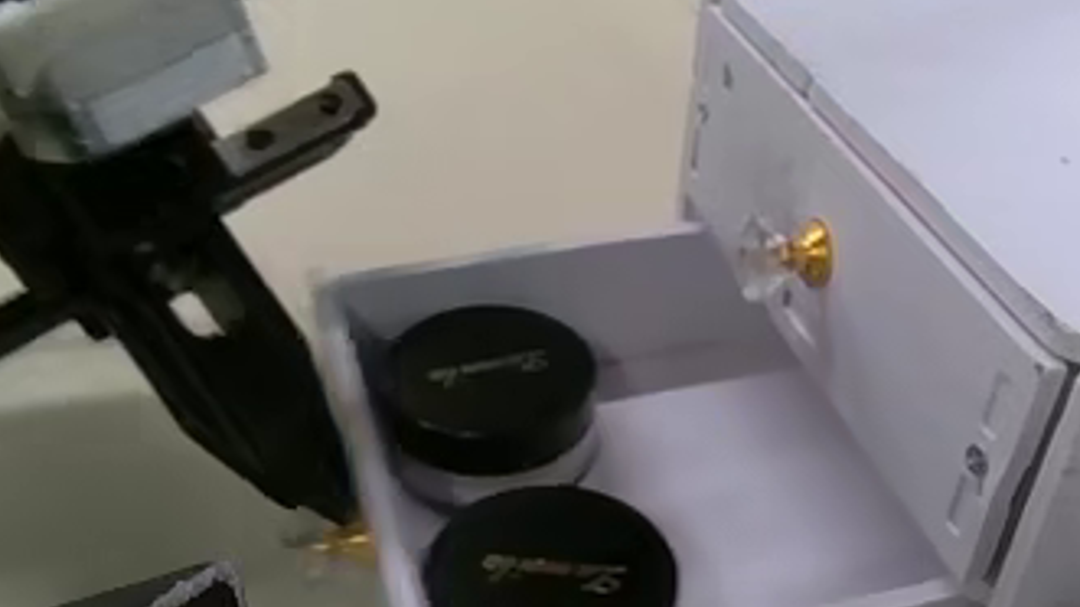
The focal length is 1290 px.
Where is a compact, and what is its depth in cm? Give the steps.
Position in the image: (487, 383)
Endpoints: (388, 422), (596, 379)
Apparent span = √((596 - 388)² + (422 - 379)²) = 212 px
Physical span ≈ 5.1 cm
Depth = focal length · physical span / apparent span = 1290 · 5.1 / 212 = 31.0 cm
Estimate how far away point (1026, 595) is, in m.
0.223
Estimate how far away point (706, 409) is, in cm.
34.5
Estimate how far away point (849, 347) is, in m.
0.260
